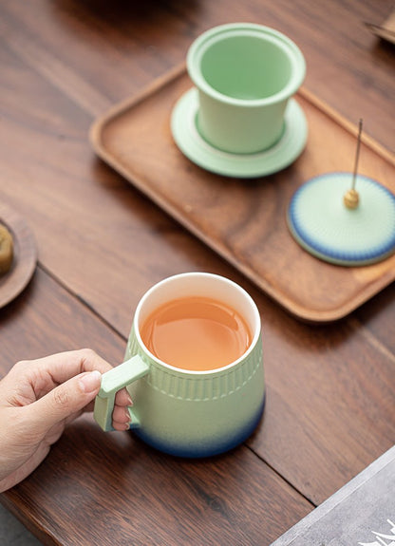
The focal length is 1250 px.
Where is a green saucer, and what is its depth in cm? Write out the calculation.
Pixel: (236, 160)
Endpoints: (173, 135), (302, 151)
Size in pixels = √((302 - 173)² + (151 - 135)²) = 130 px
Real size ≈ 10.3 cm
Depth = focal length · real size / size in pixels = 1250 · 10.3 / 130 = 99.0 cm
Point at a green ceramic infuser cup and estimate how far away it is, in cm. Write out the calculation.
Pixel: (243, 84)
Endpoints: (237, 153), (249, 23)
Size in pixels = √((249 - 237)² + (153 - 23)²) = 131 px
Real size ≈ 10.2 cm
Depth = focal length · real size / size in pixels = 1250 · 10.2 / 131 = 97.3 cm
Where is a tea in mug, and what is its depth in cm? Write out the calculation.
Pixel: (196, 333)
Endpoints: (140, 329), (251, 337)
Size in pixels = √((251 - 140)² + (337 - 329)²) = 111 px
Real size ≈ 7.4 cm
Depth = focal length · real size / size in pixels = 1250 · 7.4 / 111 = 83.3 cm
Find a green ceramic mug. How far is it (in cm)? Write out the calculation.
Pixel: (185, 390)
Endpoints: (170, 453), (216, 276)
Size in pixels = √((216 - 170)² + (453 - 276)²) = 183 px
Real size ≈ 11.8 cm
Depth = focal length · real size / size in pixels = 1250 · 11.8 / 183 = 80.6 cm
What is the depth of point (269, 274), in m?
0.932
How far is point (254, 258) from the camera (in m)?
0.942
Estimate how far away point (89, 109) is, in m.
1.042
